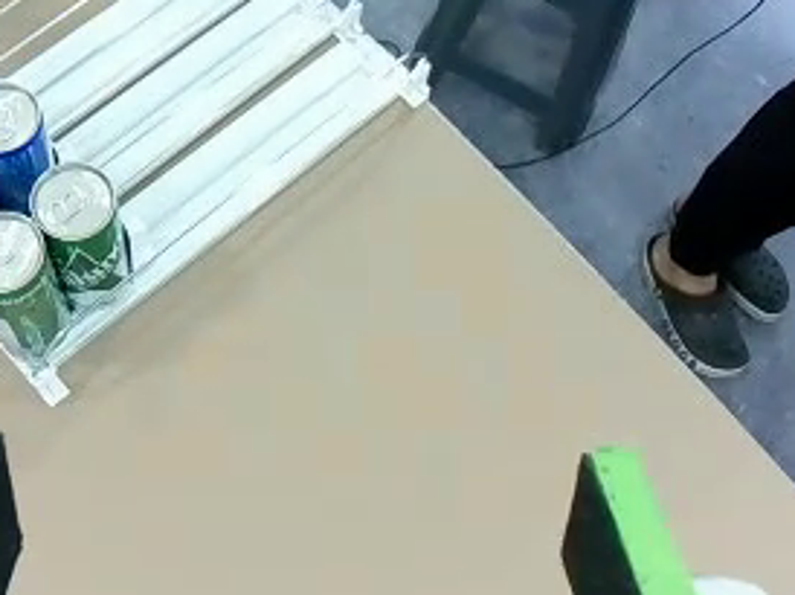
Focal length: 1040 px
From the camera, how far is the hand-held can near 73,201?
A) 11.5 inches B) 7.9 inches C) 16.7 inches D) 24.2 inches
D) 24.2 inches

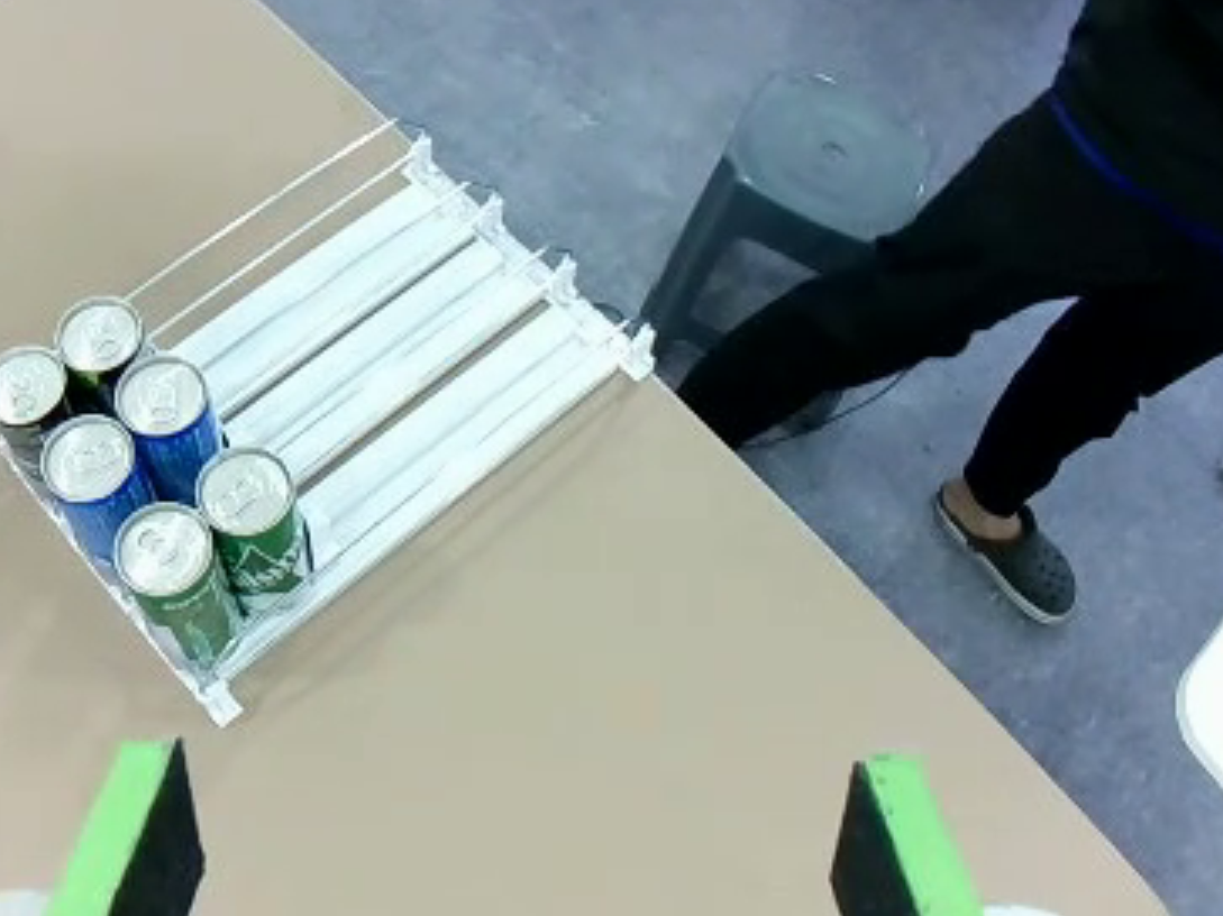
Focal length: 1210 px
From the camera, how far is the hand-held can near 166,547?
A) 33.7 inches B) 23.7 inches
B) 23.7 inches

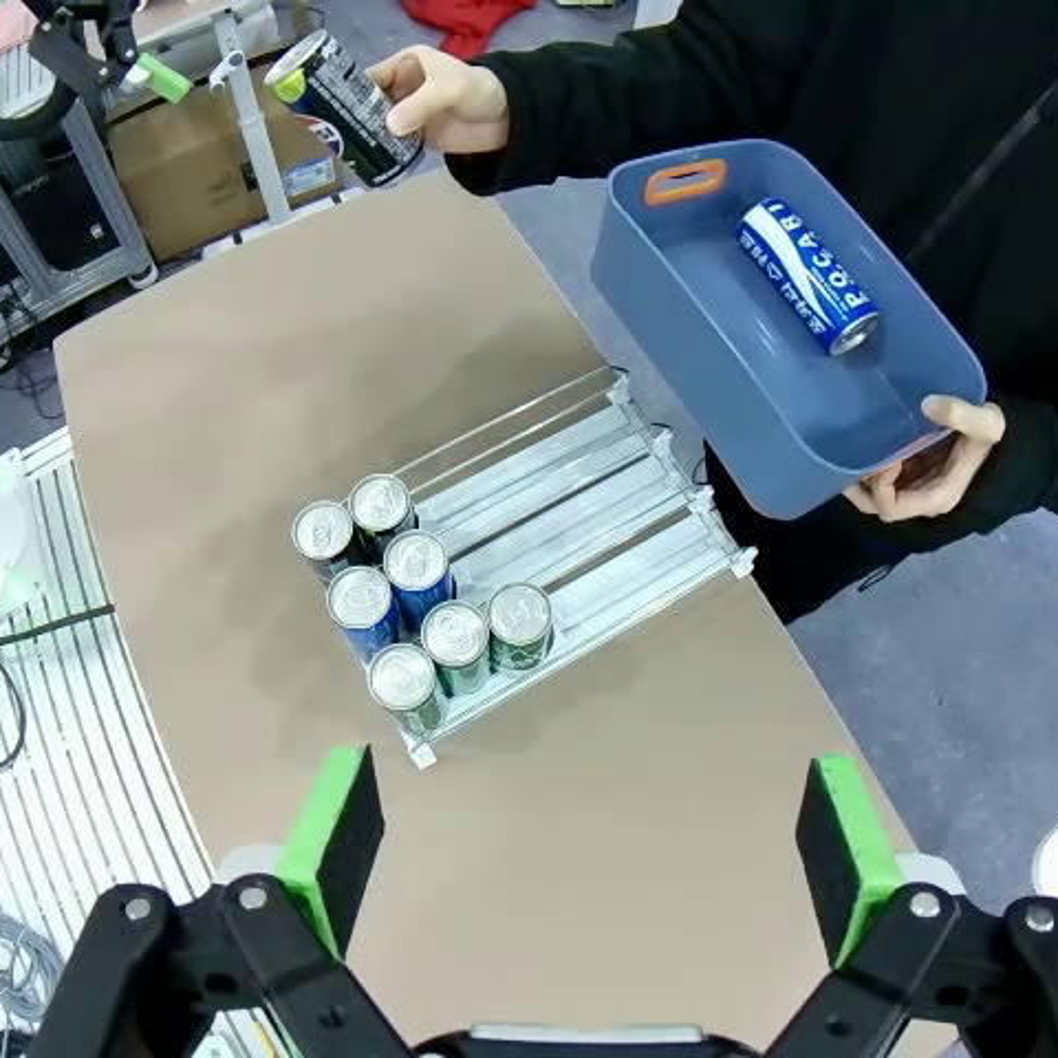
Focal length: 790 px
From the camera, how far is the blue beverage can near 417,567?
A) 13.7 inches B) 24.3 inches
B) 24.3 inches

